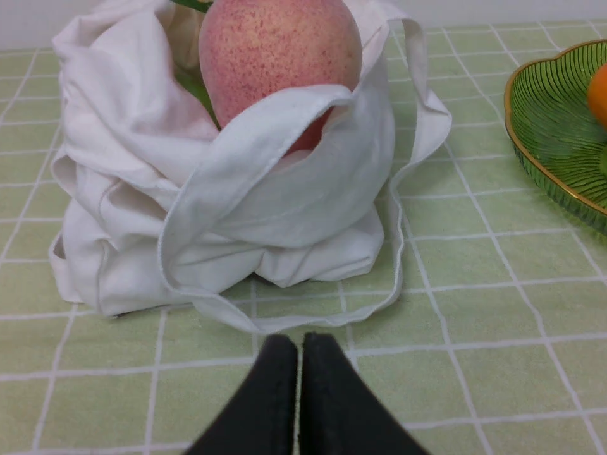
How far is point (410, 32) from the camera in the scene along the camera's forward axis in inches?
13.20

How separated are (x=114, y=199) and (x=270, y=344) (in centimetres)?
15.6

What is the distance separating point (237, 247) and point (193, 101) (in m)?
0.070

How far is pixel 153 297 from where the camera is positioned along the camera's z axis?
0.278 meters

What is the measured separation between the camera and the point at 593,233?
34.4 cm

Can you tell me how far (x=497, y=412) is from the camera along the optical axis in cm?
25.5

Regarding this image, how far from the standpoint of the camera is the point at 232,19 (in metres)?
0.231

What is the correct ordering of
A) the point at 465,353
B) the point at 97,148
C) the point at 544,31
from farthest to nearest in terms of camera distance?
the point at 544,31 → the point at 465,353 → the point at 97,148

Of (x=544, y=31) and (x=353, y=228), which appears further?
(x=544, y=31)

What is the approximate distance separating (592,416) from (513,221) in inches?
5.14

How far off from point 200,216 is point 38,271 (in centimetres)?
14.7

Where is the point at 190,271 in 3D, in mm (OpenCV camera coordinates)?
(-52, 20, 262)

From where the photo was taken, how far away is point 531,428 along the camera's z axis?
0.249 m

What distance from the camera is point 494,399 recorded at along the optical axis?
0.851ft

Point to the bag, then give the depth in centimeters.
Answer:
(286, 215), 24.5 centimeters

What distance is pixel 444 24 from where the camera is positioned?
1.891ft

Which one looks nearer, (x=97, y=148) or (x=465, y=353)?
(x=97, y=148)

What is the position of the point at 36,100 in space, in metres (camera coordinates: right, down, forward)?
(-0.216, -0.102, 0.459)
